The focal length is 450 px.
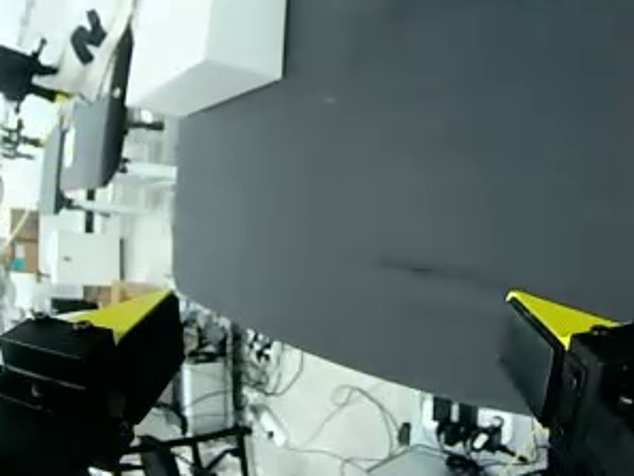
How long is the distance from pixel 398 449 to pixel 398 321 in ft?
3.763

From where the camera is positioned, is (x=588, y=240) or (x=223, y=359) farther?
(x=223, y=359)

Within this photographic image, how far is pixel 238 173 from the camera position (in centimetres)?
76.8

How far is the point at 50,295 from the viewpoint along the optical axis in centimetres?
380.8

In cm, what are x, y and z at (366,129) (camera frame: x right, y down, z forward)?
(6.0, -13.3, 53.9)

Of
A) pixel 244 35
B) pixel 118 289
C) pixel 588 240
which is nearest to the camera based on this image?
pixel 588 240

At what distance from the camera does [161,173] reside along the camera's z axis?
1.840 metres

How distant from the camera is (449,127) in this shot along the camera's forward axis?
44.5 centimetres

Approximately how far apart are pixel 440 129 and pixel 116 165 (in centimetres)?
151.8

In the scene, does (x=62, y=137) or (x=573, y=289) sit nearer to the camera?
(x=573, y=289)

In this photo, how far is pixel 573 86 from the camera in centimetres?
34.0

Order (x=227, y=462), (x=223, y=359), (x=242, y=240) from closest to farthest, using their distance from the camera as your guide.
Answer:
1. (x=242, y=240)
2. (x=223, y=359)
3. (x=227, y=462)

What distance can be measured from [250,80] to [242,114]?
0.093 m

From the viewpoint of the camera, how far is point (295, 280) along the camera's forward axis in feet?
2.117

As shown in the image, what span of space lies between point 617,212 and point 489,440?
2.940 feet

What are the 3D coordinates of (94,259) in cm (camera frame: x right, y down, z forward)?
(-188.1, 25.6, 354.4)

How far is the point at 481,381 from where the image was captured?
1.387 feet

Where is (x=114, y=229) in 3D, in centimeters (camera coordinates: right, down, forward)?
(-182.0, -1.0, 380.2)

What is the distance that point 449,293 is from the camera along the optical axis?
0.452 m

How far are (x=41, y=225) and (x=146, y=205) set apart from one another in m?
1.304

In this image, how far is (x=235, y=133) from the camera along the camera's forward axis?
0.777m

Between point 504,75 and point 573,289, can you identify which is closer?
point 573,289

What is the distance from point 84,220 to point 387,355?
12.769ft
